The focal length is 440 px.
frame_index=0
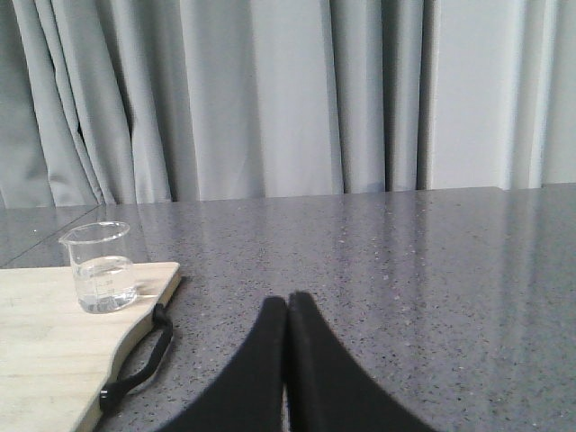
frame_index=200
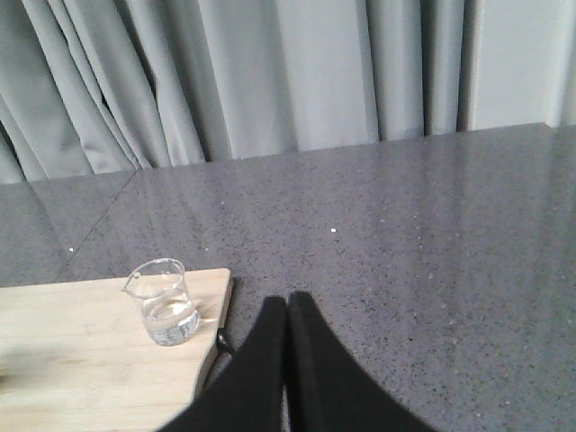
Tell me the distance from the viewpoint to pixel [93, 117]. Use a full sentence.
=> Pixel [93, 117] is at a depth of 71.6cm.
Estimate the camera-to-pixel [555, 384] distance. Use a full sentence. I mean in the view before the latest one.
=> Looking through the camera, pixel [555, 384] is about 26.8cm away.
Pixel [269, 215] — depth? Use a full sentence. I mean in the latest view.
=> The camera sees pixel [269, 215] at a depth of 58.2cm.
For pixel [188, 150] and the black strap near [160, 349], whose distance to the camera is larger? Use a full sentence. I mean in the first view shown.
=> Given pixel [188, 150] and the black strap near [160, 349], the farther one from the lens is pixel [188, 150].
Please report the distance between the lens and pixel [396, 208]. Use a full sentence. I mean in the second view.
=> The camera is separated from pixel [396, 208] by 55.2cm.
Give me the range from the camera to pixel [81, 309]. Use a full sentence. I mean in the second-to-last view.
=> The camera sees pixel [81, 309] at a depth of 35.7cm.
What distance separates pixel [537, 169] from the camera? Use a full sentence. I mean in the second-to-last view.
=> The camera sees pixel [537, 169] at a depth of 73.1cm.
